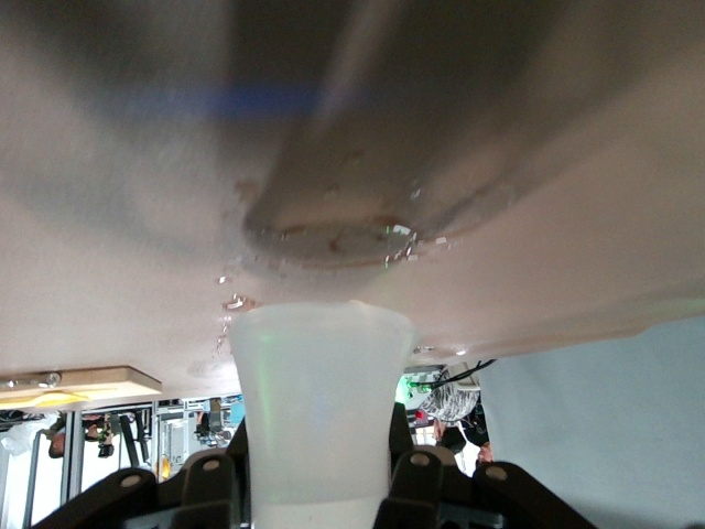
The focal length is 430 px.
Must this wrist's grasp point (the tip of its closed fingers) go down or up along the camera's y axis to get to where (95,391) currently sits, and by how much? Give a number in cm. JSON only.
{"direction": "down", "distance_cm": 9.7}

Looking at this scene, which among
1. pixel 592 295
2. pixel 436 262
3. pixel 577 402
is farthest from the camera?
pixel 577 402

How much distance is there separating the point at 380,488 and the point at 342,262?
90mm

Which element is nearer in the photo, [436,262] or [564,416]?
[436,262]

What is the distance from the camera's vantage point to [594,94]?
8.8 cm

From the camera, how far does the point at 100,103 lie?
0.247 feet

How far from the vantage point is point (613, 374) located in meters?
1.483

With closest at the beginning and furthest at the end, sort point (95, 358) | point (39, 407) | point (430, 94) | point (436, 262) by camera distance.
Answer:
point (430, 94) < point (436, 262) < point (95, 358) < point (39, 407)

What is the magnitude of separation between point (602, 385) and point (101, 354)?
1.648 metres

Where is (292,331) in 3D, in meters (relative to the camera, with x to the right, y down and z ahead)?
(-0.018, 0.019, 0.125)

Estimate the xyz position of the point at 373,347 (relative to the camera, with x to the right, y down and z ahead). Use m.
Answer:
(0.006, 0.025, 0.129)

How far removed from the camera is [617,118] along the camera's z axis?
0.319 ft

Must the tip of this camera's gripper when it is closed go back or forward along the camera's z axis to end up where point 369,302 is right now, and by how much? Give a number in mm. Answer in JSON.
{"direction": "forward", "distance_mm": 107}

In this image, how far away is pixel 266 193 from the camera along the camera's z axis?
0.115 m

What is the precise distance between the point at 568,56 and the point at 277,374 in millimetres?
105

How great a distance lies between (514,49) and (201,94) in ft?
0.183

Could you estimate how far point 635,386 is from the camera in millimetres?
1412

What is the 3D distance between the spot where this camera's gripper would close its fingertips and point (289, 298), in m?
0.086

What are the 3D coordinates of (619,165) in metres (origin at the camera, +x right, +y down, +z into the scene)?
(0.075, -0.029, 0.121)

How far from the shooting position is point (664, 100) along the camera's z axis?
0.092 m

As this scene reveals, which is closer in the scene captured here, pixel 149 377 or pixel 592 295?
pixel 592 295

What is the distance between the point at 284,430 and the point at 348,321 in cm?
3.6

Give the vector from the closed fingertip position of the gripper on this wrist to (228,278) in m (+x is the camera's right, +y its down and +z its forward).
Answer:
(-0.045, -0.054, 0.023)

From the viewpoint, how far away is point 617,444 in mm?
1480

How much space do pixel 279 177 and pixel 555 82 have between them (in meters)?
0.065

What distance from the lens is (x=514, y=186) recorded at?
0.127 m

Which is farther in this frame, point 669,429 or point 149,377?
point 669,429
